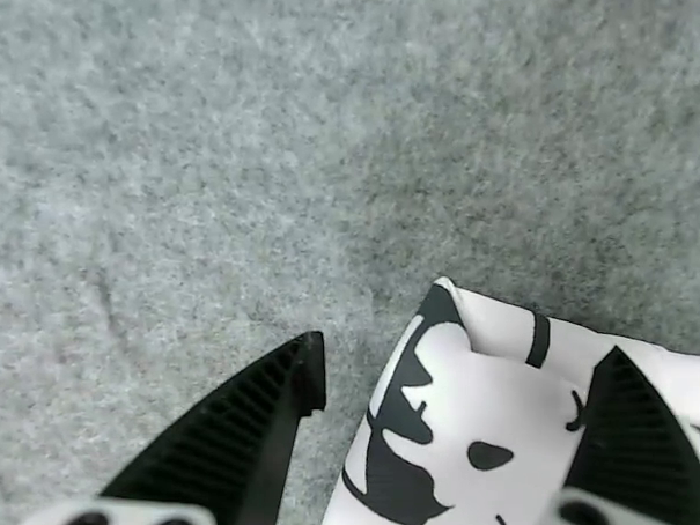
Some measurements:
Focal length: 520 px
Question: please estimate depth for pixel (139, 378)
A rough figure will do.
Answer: 15 centimetres

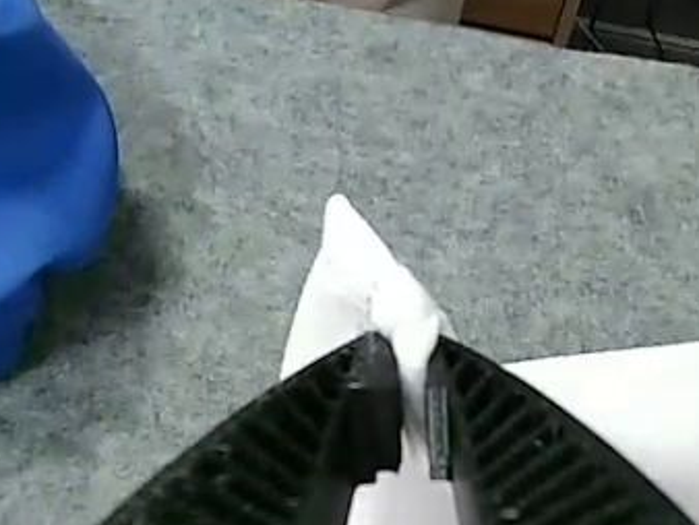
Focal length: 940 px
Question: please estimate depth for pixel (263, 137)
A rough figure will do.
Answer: 28 centimetres

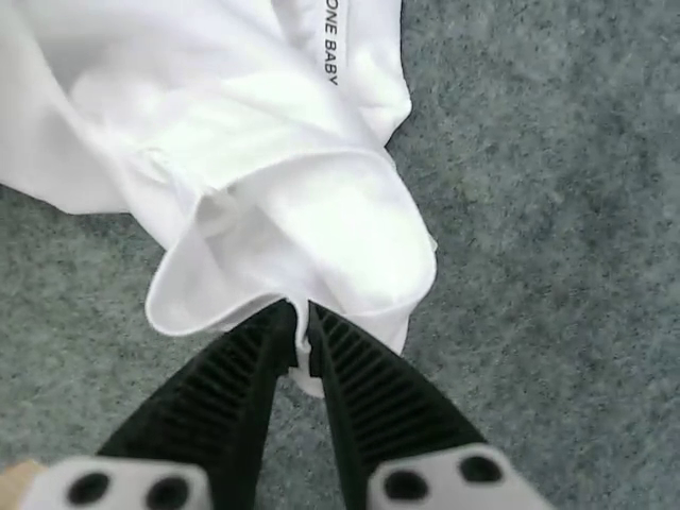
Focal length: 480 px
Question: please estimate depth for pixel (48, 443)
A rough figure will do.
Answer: 18 centimetres

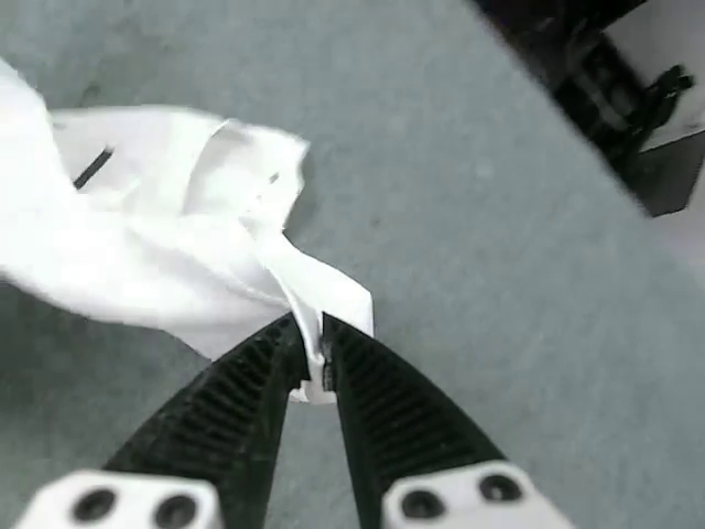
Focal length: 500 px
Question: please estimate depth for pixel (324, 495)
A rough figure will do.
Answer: 29 centimetres

